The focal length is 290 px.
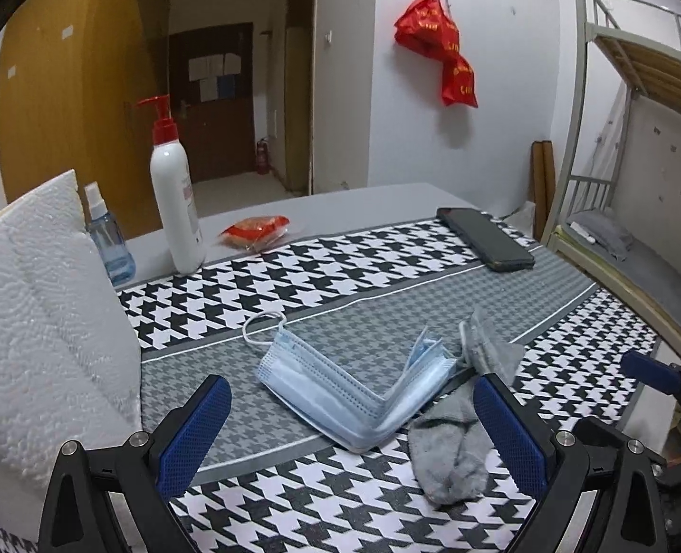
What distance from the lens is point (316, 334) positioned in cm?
23.0

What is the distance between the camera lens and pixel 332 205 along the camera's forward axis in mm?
454

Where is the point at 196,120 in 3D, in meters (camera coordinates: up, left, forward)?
(1.898, 1.745, 2.876)

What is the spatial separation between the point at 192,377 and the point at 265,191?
2881 millimetres

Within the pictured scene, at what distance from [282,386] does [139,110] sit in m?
2.381

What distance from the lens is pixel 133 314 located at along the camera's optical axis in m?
0.244

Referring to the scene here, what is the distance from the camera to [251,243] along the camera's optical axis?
1.070ft

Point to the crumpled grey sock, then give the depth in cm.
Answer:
(449,454), 13.3 cm

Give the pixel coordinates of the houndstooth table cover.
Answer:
(350,521)

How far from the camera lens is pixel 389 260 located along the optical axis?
1.055ft

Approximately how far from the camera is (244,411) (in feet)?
0.559

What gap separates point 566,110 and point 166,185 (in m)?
2.503

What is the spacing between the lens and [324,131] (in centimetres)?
167.1

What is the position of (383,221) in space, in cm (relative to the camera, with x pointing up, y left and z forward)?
(7.9, -6.1, 41.0)

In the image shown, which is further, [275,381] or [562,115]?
[562,115]

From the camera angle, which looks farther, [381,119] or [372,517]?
[381,119]

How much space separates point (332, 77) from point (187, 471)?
70.45 inches

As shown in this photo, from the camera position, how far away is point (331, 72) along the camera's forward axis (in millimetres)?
1389

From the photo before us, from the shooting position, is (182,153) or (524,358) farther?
(182,153)
